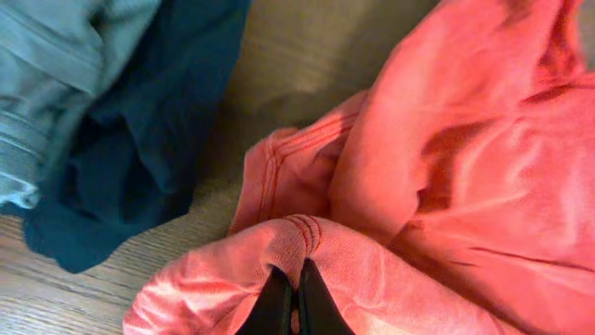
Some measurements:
point-to-point distance the red-orange T-shirt @ (465,167)–pixel (119,63):
20 centimetres
range to the red-orange T-shirt @ (465,167):
19 centimetres
nearer of pixel (297,52) and pixel (101,87):
Pixel (101,87)
